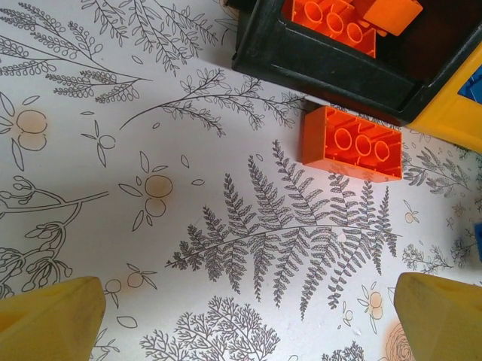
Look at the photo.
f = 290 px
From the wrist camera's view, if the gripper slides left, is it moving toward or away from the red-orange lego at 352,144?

away from

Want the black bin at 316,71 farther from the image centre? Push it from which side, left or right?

left

